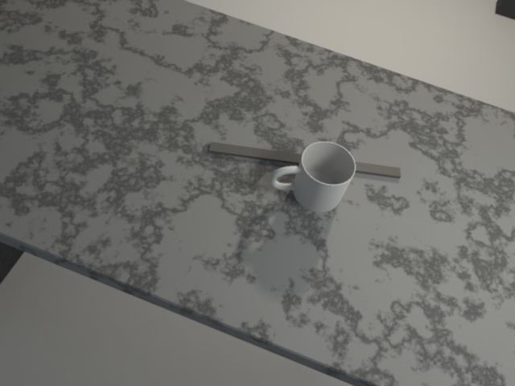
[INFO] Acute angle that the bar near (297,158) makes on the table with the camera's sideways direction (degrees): 4
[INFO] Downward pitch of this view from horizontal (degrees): 55
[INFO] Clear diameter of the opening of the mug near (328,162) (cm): 7.1
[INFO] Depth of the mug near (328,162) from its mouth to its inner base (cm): 6.5
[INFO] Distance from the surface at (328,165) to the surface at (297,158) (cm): 5.0
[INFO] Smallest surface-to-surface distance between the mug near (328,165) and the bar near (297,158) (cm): 0.8
